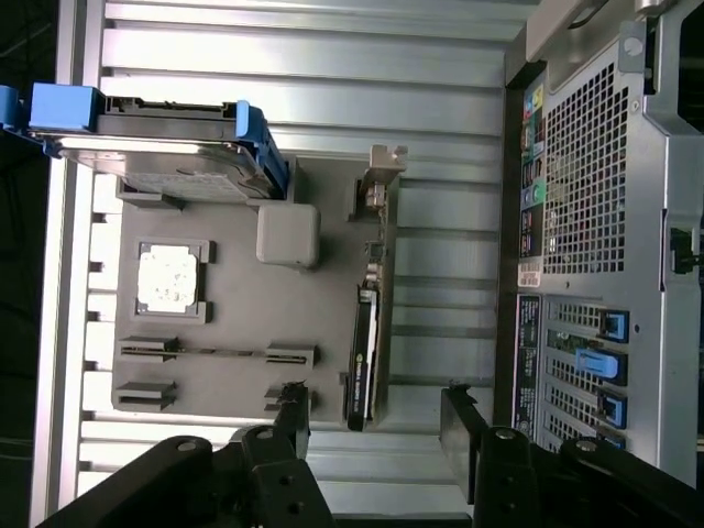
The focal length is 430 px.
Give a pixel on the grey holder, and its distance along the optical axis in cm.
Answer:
(238,319), 34.1 cm

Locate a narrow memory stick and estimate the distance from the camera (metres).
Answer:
(215,352), 0.321 metres

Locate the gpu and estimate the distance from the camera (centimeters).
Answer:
[365, 342], 26.8 centimeters

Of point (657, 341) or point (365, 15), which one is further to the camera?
point (365, 15)

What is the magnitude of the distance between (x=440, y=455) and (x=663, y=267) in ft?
0.756

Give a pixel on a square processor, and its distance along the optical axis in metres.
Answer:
(168, 277), 0.325 metres

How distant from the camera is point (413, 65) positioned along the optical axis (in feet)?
1.158

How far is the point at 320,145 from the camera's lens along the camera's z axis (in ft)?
1.154

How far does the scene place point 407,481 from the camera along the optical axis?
34.6 cm

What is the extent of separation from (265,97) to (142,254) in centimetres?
15.9

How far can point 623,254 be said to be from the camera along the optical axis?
0.215 meters

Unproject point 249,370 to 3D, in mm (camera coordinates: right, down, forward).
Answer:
(-80, 79, 340)

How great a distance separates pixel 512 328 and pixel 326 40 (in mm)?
276

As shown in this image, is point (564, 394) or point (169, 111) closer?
point (169, 111)

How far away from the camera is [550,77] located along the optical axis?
0.971ft

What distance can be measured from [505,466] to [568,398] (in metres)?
0.243

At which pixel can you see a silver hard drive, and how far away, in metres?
[166,139], 0.196 metres

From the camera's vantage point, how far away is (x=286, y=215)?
204mm

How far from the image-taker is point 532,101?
31.9 centimetres

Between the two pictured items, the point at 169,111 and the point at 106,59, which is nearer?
the point at 169,111

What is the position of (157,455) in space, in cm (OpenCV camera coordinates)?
(-4.1, 4.0, 9.2)

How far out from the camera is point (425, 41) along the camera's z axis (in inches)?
13.91
